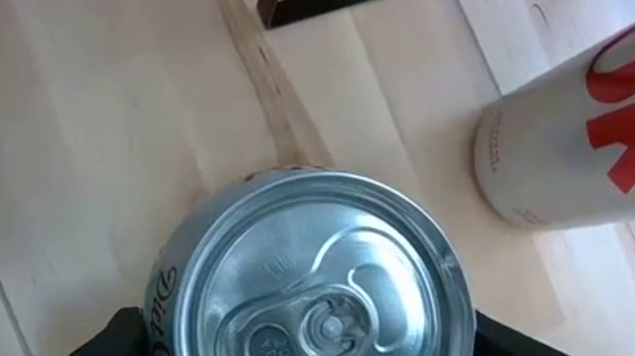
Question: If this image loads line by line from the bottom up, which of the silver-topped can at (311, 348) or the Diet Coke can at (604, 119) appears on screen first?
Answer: the silver-topped can

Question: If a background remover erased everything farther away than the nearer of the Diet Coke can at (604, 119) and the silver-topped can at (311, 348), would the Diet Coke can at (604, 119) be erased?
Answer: yes

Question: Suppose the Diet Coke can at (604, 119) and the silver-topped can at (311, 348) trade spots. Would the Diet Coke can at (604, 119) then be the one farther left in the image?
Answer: yes

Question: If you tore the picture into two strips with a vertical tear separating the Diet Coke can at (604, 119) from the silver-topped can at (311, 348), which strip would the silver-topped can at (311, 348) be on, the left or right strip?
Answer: left

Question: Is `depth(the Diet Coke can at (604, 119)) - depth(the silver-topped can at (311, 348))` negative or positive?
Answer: positive

